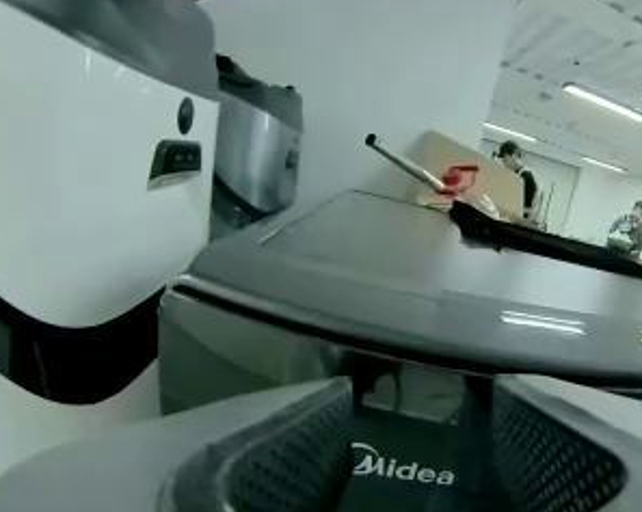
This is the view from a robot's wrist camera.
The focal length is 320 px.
the spot at pixel x=617, y=182 camera depth (mm) = 3682
sensor-to-spot at pixel x=232, y=184 distance (mm) = 992
proximity winner the spot at pixel x=154, y=171 vs the spot at pixel x=338, y=76 = spot at pixel x=154, y=171
deeper object, the spot at pixel x=630, y=353 vs the spot at pixel x=567, y=39 = spot at pixel x=567, y=39
